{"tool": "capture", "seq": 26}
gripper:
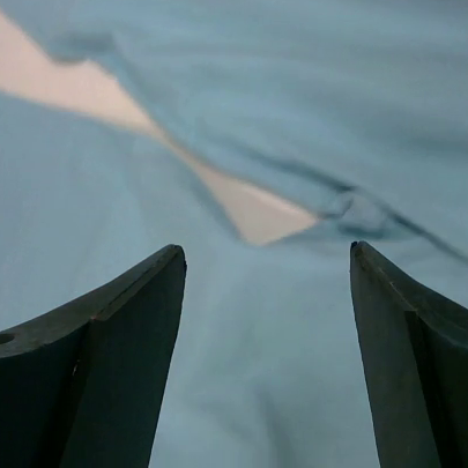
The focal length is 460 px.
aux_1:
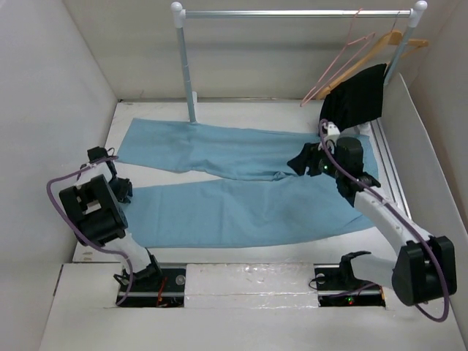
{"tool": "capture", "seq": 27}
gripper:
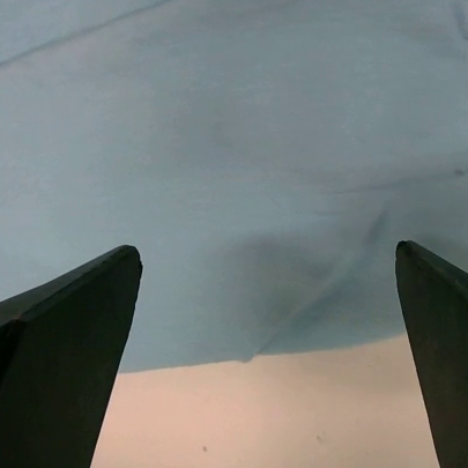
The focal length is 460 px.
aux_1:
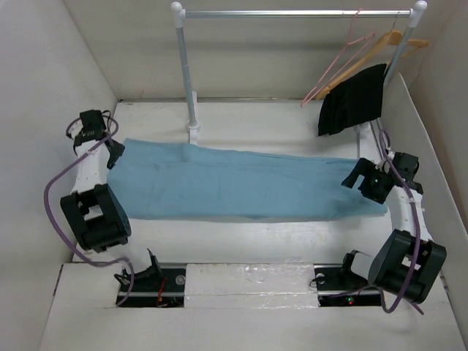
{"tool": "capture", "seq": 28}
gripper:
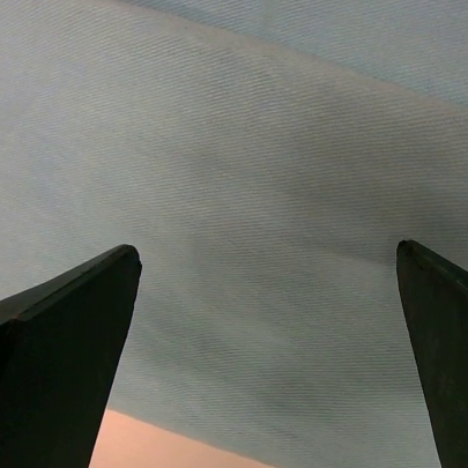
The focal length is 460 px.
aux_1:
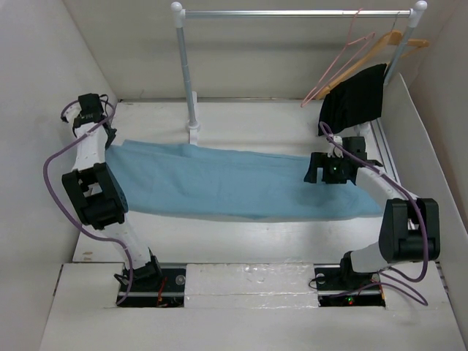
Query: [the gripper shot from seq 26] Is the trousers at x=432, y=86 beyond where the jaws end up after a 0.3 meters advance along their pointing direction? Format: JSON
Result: {"answer": false}
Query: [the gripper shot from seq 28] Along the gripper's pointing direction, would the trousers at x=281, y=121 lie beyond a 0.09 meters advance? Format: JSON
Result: {"answer": false}
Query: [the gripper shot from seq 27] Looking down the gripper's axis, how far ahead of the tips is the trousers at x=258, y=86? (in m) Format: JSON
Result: {"answer_m": 0.099}
